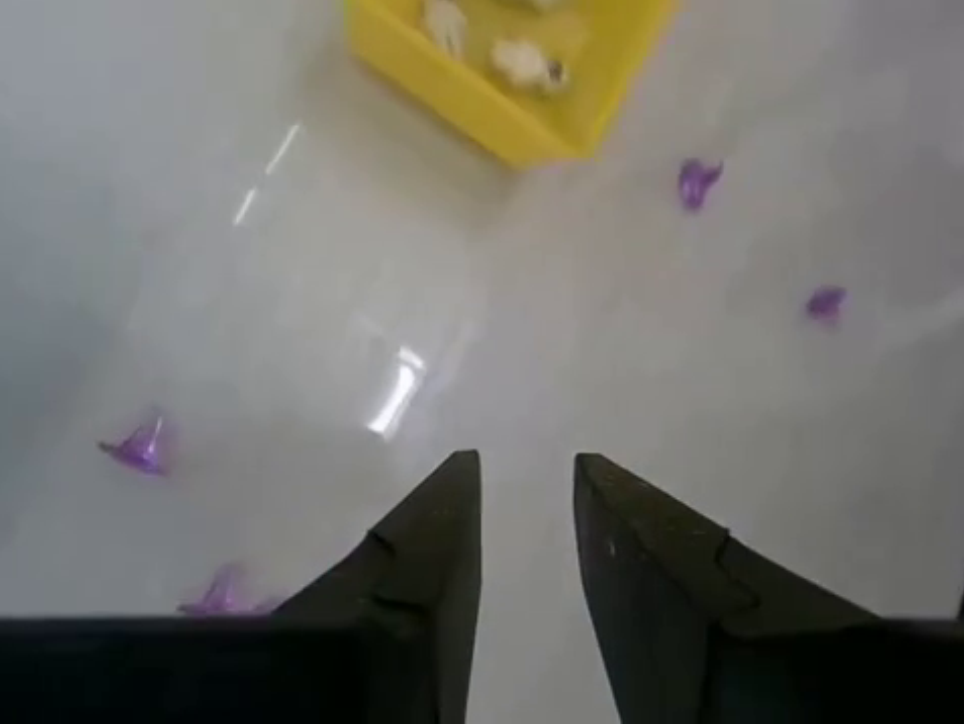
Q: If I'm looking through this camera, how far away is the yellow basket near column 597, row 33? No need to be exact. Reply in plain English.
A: About 12 in.
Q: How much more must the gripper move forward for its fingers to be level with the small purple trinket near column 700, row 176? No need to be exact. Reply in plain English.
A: Around 9 in forward.
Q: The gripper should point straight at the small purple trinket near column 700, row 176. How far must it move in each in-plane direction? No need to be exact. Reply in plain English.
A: Shift it 4 in to the right and 1 in up.
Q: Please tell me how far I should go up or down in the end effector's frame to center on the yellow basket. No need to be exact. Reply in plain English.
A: Around 4 in up, I think.
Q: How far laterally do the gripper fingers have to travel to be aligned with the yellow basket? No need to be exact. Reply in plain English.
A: About 2 in to the right.
